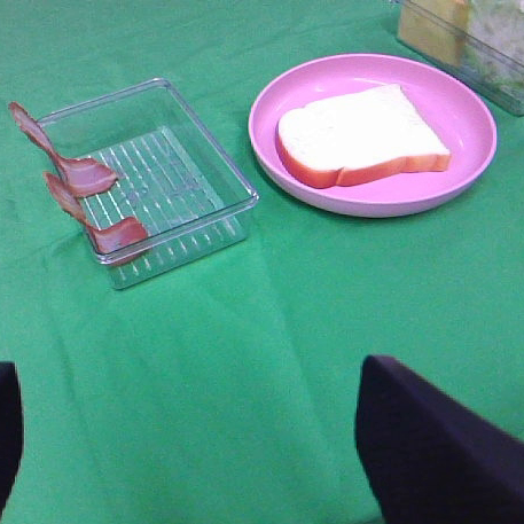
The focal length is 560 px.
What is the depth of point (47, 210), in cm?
50.9
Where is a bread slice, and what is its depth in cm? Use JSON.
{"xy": [356, 138], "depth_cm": 49.9}
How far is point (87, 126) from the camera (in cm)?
54.4
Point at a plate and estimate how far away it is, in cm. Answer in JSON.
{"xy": [453, 109], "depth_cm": 52.7}
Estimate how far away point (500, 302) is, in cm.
41.2
